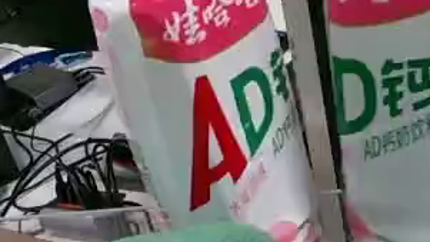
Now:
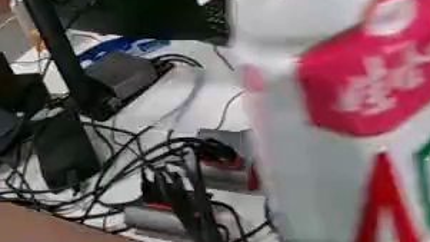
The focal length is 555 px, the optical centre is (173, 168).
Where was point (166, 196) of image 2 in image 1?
[79, 197]
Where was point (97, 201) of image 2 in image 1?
[14, 205]
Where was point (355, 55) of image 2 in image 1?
out of view
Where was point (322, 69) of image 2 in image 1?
[149, 6]
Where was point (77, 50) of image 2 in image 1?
[0, 63]
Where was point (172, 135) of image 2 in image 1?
[90, 141]
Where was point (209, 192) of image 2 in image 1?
[121, 192]
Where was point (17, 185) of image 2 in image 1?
out of view
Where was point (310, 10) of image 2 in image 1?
out of view
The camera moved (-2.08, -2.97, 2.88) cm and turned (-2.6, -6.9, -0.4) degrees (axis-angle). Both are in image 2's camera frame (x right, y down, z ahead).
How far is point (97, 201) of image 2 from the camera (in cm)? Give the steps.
Match in image 1: (14, 205)
Lens distortion: small
Corrected for the turn = (14, 205) rotated by (2.6, 6.9, 0.4) degrees = (84, 178)
Shift in y = 178 − 201 = -23 px
Pixels from centre = 178 − 168 = 10 px
Depth = (focal length × move down − pixels from centre × move ahead) / shift = (555 × (-2.97) − 10 × 2.88) / (-23) = (-1648.35 − 28.8) / (-23) = -1677.15 / (-23) = 72.9 cm
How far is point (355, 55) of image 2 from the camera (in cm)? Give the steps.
Match in image 1: out of view, so can't triangulate
Depth by eye ≈ 11.9 cm
